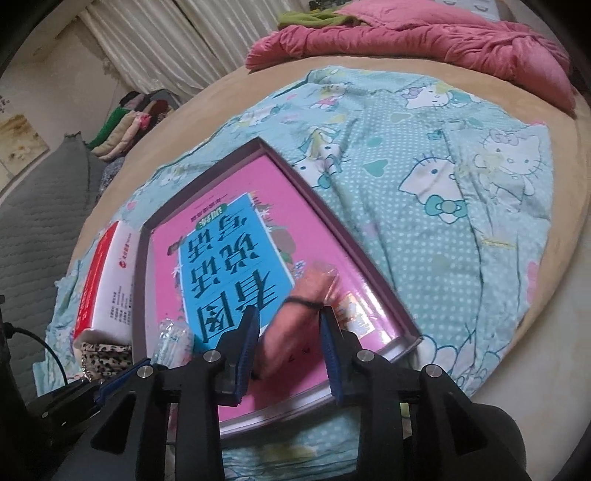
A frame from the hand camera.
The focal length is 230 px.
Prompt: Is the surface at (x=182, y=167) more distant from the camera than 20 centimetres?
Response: yep

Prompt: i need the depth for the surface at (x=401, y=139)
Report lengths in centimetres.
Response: 20.9 centimetres

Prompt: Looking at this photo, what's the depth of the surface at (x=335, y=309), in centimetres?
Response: 15.3 centimetres

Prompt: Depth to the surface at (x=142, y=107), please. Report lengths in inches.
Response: 60.8 inches

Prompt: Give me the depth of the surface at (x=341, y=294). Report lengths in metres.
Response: 0.157 metres

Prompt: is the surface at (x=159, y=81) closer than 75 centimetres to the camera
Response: nope

